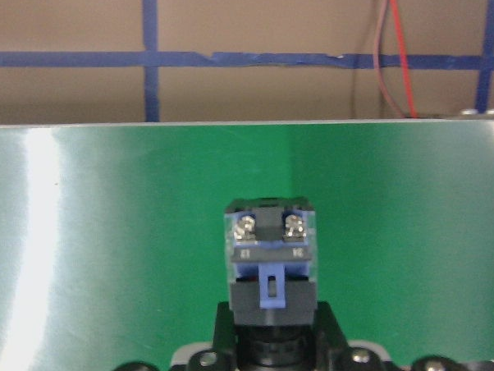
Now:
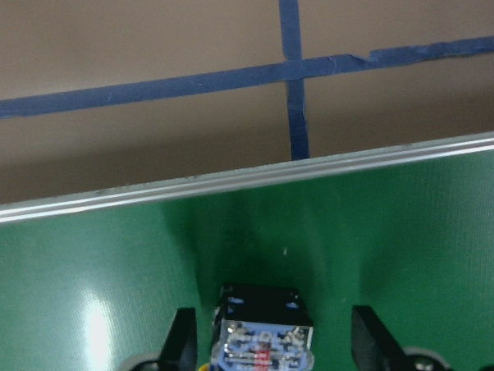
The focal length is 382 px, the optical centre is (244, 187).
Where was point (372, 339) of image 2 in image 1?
on the gripper
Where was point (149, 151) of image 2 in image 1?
[30, 107]
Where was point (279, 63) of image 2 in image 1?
[140, 51]
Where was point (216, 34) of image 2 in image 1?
[91, 23]
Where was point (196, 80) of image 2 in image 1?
[73, 56]
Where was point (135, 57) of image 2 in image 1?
[26, 32]
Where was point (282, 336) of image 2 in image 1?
moved
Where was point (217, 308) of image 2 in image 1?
moved
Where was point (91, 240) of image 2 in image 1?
out of view
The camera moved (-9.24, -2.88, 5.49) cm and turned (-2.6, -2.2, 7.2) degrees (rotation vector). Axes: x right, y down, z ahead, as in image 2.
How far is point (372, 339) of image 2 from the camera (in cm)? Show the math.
Same point in image 1: it moves with the camera, so can't triangulate
Depth by eye ≈ 12.2 cm
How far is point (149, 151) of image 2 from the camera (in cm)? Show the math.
Same point in image 1: (30, 107)
Lens distortion: small
Without the rotation = (30, 107) rotated by (2.6, 2.2, -7.2) degrees = (38, 117)
Parallax in x = 38 − 149 = -111 px
Pixels from centre = 38 − 244 = -206 px
Depth = (focal length × move right − pixels from centre × move ahead) ÷ parallax = (382 × (-9.24) − (-206) × 5.49) ÷ (-111) = (-3529.68 − (-1130.94)) ÷ (-111) = -2398.74 ÷ (-111) = 21.6 cm
